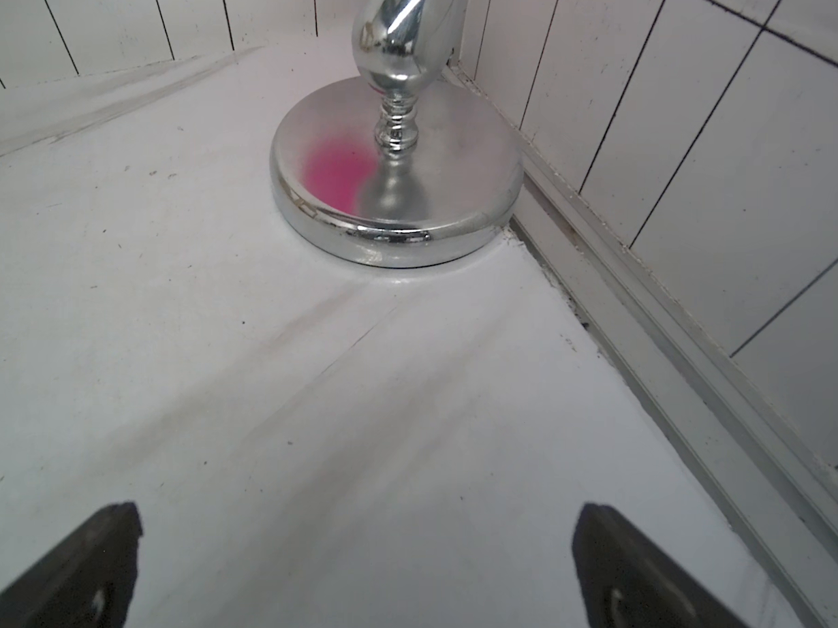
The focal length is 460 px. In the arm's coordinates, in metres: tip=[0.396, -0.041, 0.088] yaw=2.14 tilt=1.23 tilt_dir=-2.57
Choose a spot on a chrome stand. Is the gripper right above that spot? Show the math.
Chrome stand: at (394, 165)
Going straight down, the gripper lands at: (361, 605)
Error right in the image ≈ 0.019 m
Error up in the image ≈ 0.195 m
Image right, in the arm's axes = (cos(yaw), sin(yaw)) = (cos(2.14), sin(2.14)) = (-0.539, 0.842)
Image up, in the arm's axes = (-sin(yaw), cos(yaw)) = (-0.842, -0.539)
Move = error right · image right + error up · image up = 0.019 · (-0.539, 0.842) + 0.195 · (-0.842, -0.539) = (-0.174, -0.089) m
New position = tip + move = (0.396, -0.041) + (-0.174, -0.089) = (0.222, -0.130) m
Distance to move = √((-0.174)² + (-0.089)²) = 0.195 m
Lined up (within 0.02 m)? 0.195 ≥ 0.02, so no
